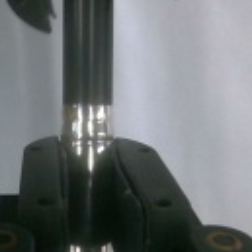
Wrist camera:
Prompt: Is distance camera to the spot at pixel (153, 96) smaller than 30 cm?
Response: Yes.

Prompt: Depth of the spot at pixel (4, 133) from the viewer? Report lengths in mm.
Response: 163 mm.

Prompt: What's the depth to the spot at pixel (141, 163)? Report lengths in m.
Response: 0.088 m.

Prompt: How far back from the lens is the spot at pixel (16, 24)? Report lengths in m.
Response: 0.169 m.

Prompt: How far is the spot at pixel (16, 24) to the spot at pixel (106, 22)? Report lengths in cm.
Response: 9.4 cm.

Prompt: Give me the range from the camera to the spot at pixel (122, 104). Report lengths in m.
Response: 0.168 m.

